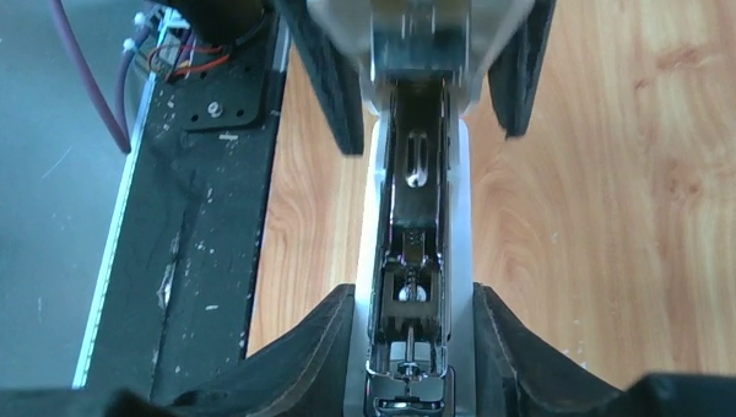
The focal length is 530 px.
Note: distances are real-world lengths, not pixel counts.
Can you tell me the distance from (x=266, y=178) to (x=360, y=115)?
29.6cm

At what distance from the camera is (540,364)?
85 mm

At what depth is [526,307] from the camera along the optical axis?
30.2 centimetres

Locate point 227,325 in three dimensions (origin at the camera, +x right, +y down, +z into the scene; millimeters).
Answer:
(-94, 79, 359)

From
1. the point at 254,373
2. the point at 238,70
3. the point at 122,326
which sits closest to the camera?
the point at 254,373

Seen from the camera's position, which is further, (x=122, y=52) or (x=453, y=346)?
(x=122, y=52)

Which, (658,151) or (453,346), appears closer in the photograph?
(453,346)

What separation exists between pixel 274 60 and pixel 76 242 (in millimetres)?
211

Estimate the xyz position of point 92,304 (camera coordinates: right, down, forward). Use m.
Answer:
(-0.201, 0.071, 0.399)

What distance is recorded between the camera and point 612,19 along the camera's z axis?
35.5cm

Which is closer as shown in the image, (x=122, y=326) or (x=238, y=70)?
(x=122, y=326)

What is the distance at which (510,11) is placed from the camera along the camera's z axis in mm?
79

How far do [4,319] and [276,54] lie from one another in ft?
0.966

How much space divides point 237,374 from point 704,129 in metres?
0.325

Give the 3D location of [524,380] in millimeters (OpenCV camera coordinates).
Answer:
(24, 26, 78)

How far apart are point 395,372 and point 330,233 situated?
0.262 meters

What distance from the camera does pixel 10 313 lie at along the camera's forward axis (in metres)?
0.421

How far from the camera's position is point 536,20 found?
0.298 feet

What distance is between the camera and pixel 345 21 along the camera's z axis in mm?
81

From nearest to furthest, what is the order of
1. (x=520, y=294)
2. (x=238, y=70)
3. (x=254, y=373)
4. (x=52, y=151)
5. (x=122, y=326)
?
(x=254, y=373)
(x=520, y=294)
(x=122, y=326)
(x=238, y=70)
(x=52, y=151)

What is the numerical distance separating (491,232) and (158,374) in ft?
0.791

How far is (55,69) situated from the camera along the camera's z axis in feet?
1.698

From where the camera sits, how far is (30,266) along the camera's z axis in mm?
433
